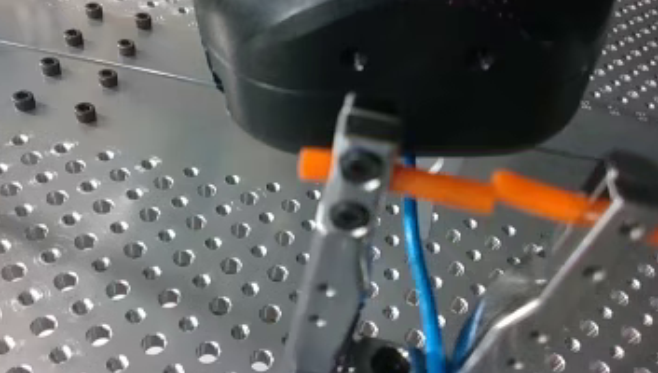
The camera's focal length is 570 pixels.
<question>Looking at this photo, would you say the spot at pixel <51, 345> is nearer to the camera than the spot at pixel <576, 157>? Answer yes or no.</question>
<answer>yes</answer>
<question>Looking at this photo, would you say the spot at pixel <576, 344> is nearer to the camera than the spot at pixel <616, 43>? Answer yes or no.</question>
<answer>yes</answer>
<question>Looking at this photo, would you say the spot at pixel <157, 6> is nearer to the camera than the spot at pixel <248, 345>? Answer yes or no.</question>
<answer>no</answer>
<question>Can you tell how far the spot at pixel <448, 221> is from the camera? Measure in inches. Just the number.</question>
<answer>11.0</answer>
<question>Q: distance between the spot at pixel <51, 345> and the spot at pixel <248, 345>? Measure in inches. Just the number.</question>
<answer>2.7</answer>
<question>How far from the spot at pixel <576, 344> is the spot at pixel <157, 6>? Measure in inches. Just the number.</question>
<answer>12.2</answer>
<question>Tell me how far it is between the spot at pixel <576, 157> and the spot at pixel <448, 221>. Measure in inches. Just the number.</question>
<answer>4.3</answer>
